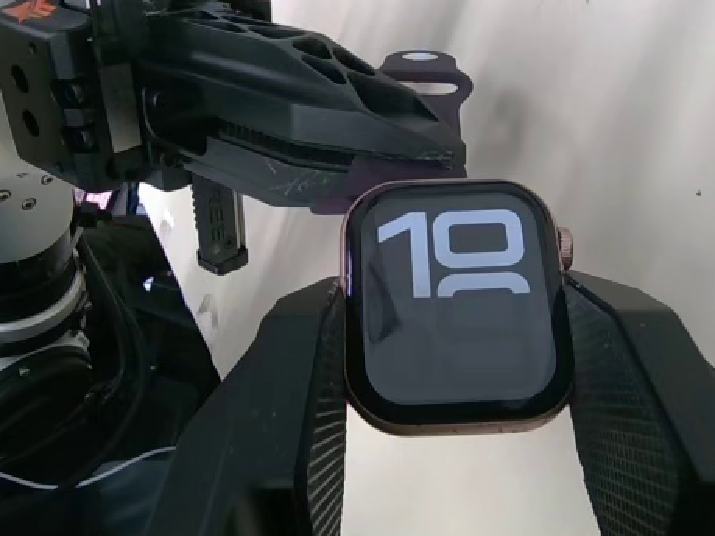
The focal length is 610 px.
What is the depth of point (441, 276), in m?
0.097
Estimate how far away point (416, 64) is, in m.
0.154
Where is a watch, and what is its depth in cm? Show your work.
Position in the image: (457, 306)
Endpoints: (453, 181), (461, 433)
Apparent size = sqrt((461 - 453)^2 + (433 - 181)^2) = 252 px
True size ≈ 4.0 cm
Distance = focal length * true size / apparent size = 610 * 4.0 / 252 = 9.7 cm
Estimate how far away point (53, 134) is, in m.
0.121
